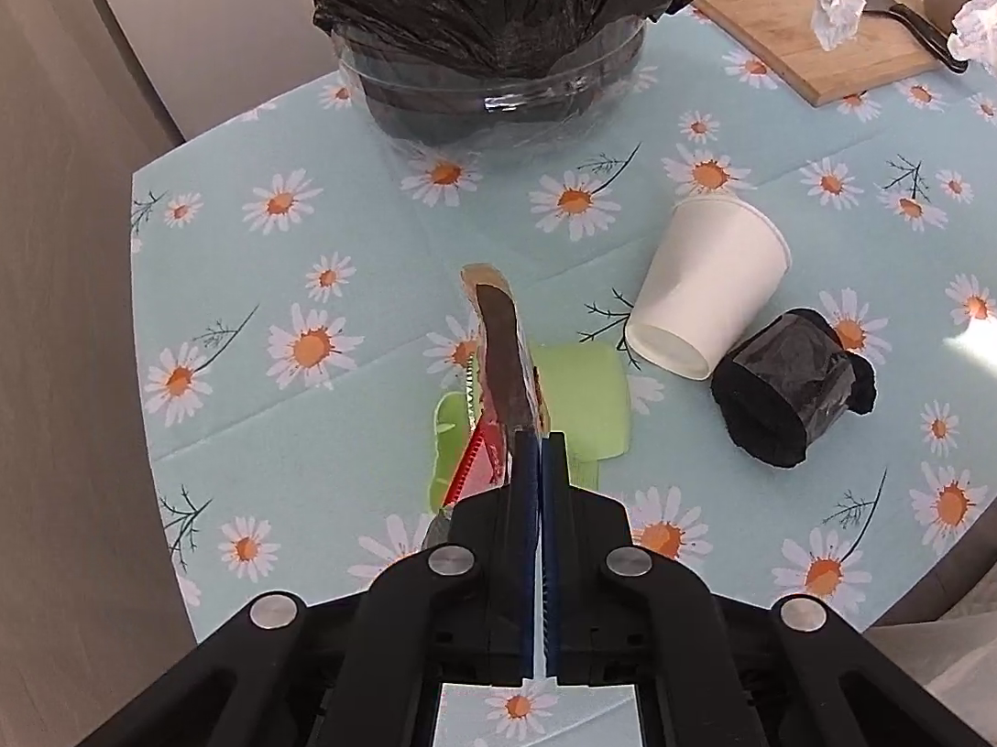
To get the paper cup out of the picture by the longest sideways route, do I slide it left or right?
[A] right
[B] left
B

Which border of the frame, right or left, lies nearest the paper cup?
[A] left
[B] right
B

